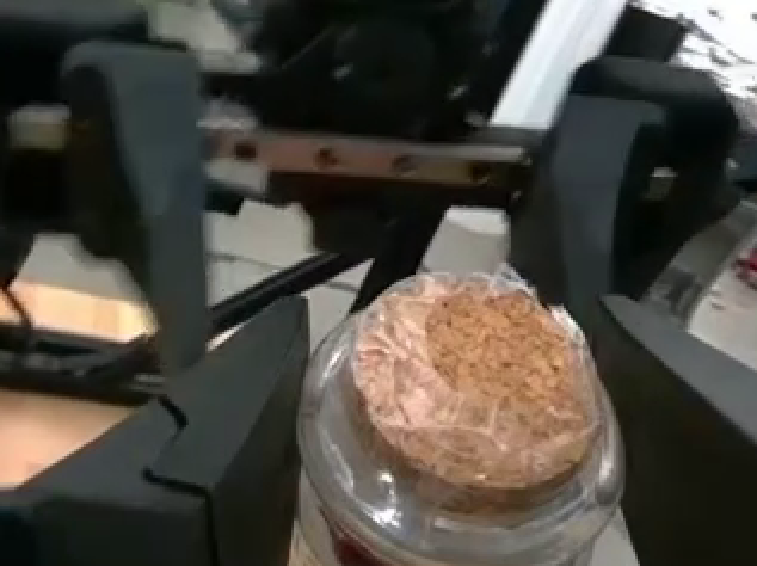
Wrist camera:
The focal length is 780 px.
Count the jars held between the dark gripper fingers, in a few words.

Just one

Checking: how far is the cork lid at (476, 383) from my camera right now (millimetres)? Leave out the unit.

84

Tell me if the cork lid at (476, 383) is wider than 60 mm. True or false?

False

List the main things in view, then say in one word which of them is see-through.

Jar

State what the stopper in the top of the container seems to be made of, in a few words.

Cork, partly covered in clear plastic

